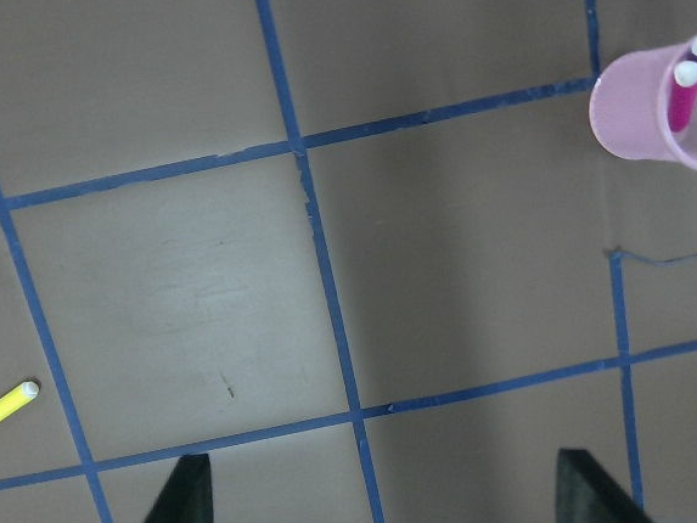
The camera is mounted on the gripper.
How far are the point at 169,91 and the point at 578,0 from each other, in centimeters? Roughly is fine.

About 33 cm.

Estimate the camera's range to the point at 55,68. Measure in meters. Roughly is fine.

About 0.44 m.

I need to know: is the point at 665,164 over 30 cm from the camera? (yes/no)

Yes.

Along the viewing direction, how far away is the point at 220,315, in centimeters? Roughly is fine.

About 47 cm.

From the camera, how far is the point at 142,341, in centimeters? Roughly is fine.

About 47 cm.

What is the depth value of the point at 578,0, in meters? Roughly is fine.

About 0.44 m.

